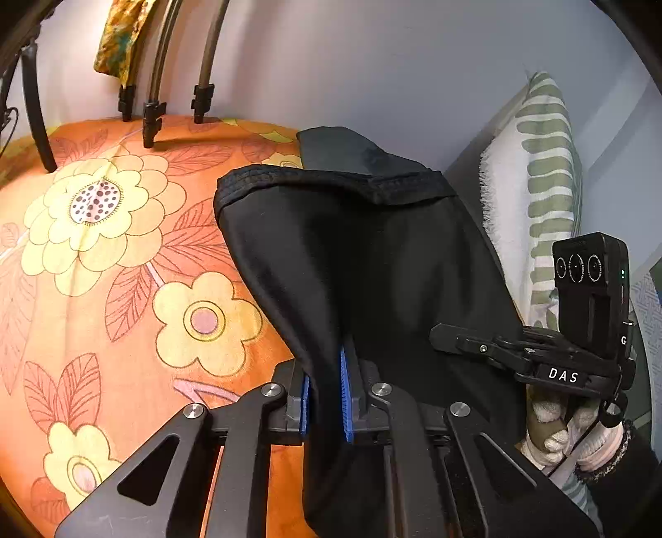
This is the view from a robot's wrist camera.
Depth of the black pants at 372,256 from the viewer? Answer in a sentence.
Looking through the camera, the black pants at 372,256 is about 16.2 cm away.
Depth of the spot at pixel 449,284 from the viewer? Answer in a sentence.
Looking through the camera, the spot at pixel 449,284 is about 16.8 cm away.
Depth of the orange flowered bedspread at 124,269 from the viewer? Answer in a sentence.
Looking through the camera, the orange flowered bedspread at 124,269 is about 13.3 cm away.
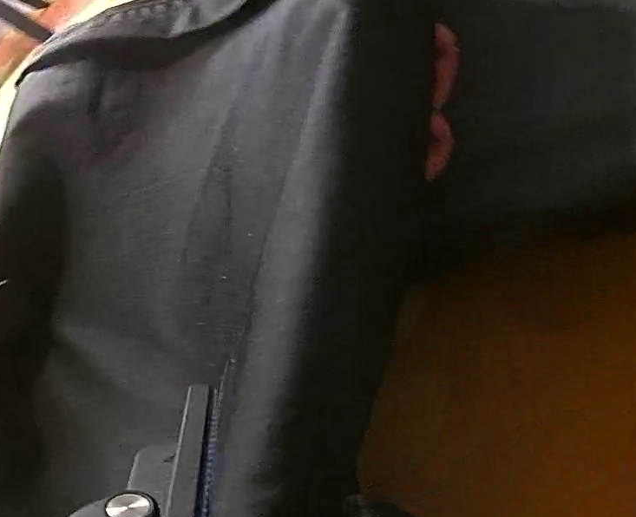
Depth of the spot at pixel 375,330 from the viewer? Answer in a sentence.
Looking through the camera, the spot at pixel 375,330 is about 8.5 cm away.
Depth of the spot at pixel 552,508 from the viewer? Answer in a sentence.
Looking through the camera, the spot at pixel 552,508 is about 10.0 cm away.
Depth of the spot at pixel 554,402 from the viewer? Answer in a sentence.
Looking through the camera, the spot at pixel 554,402 is about 11.0 cm away.
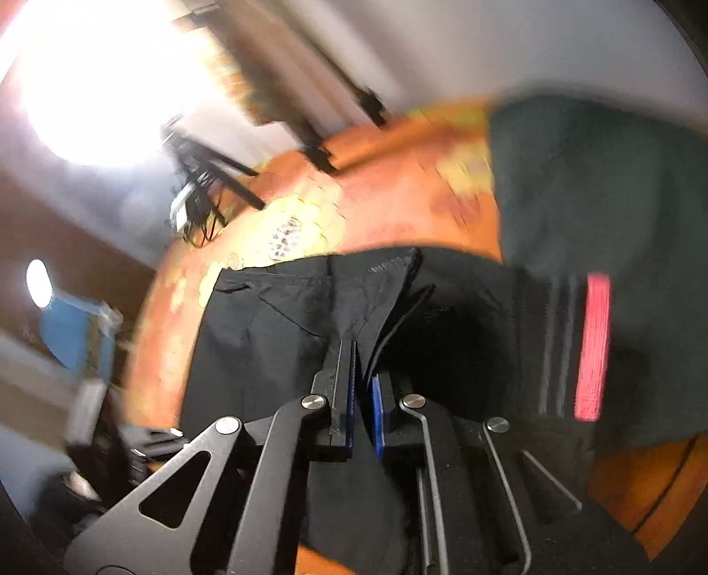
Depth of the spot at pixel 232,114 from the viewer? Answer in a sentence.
Looking through the camera, the spot at pixel 232,114 is about 33.4 cm away.
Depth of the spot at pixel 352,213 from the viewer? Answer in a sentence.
Looking through the camera, the spot at pixel 352,213 is about 26.8 cm away.
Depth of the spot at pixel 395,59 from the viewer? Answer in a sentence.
Looking through the camera, the spot at pixel 395,59 is about 21.6 cm away.
